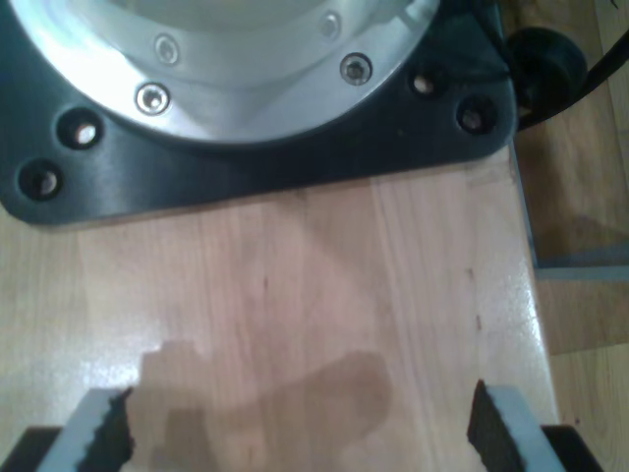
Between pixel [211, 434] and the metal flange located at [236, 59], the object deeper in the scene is pixel [211, 434].
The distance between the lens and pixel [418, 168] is 17 centimeters.
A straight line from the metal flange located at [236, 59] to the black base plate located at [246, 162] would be 4 centimeters long.
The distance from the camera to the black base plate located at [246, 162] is 15 centimeters.
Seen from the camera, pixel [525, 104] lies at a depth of 18 centimeters.
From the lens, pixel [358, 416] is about 17 centimeters away.
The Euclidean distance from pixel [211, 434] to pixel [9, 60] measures 12 centimeters.
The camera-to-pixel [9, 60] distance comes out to 17 centimeters.
